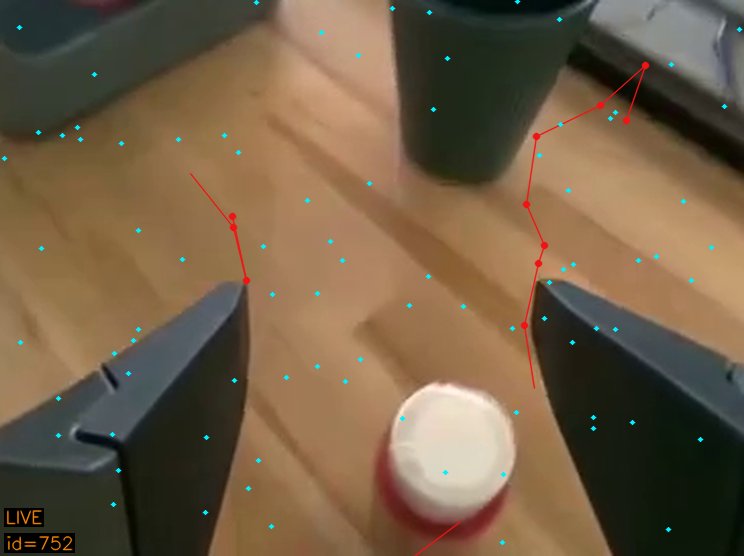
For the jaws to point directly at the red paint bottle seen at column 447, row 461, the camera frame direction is down.
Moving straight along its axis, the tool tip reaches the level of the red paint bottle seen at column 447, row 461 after 16 millimeters.
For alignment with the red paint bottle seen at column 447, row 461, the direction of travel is right.
